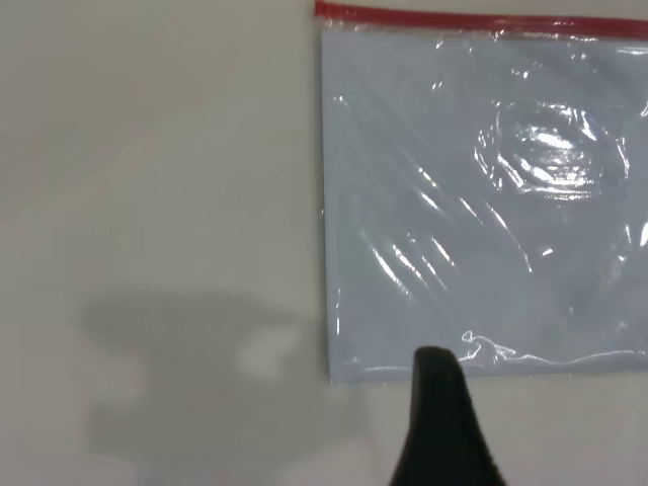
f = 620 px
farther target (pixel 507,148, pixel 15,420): pixel 507,148
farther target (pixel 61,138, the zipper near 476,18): the zipper near 476,18
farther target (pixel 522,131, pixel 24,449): pixel 522,131
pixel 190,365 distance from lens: 36.0 centimetres
